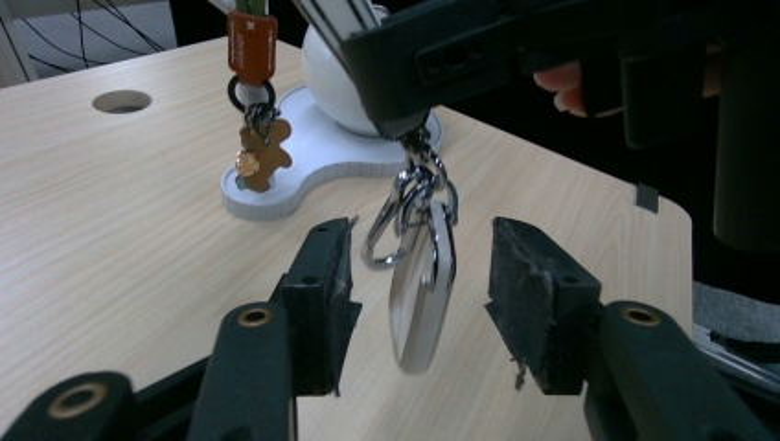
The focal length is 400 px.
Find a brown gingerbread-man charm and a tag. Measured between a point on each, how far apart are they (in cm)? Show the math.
Brown gingerbread-man charm: pixel (263, 157), depth: about 27.1 cm
Tag: pixel (251, 28), depth: about 20.6 cm
Gap in the image plane: about 5.8 cm
Depth gap = 27.1 - 20.6 = 6.5 cm
Straight-line distance = sqrt(gap in the image plane^2 + depth gap^2) = sqrt(5.8^2 + 6.5^2) = 8.7 cm
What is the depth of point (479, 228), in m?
0.325
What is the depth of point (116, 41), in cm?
177.9
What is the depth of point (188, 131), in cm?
36.2
